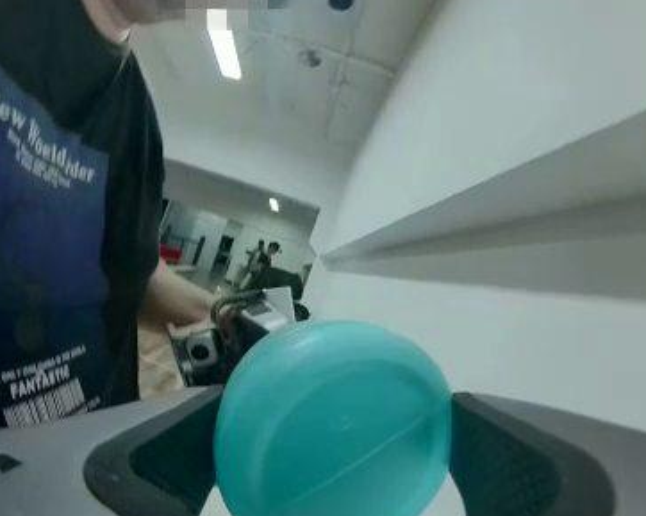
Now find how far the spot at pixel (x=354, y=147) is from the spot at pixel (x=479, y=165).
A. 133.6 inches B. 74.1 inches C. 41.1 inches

A

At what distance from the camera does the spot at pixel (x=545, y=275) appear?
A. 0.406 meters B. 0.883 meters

A

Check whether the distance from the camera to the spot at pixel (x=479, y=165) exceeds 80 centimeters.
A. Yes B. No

B

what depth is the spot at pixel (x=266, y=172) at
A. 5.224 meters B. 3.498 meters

B

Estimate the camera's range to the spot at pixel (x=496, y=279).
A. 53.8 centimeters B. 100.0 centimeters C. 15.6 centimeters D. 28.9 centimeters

A

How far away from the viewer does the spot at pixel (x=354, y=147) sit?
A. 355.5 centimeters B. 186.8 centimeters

A

